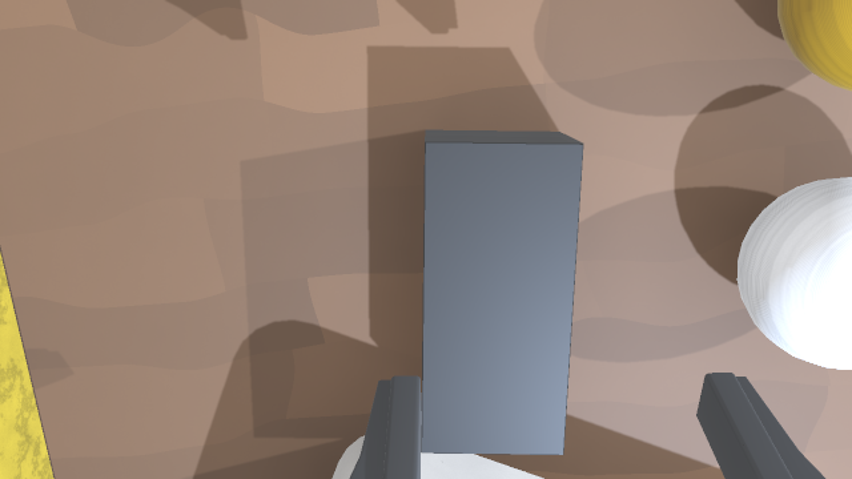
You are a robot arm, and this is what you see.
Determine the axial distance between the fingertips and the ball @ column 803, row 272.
7.2 centimetres.
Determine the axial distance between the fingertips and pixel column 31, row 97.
13.7 centimetres.
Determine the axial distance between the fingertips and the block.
7.9 centimetres.
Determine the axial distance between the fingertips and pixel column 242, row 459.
9.6 centimetres.
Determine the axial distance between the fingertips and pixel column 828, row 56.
10.0 centimetres.
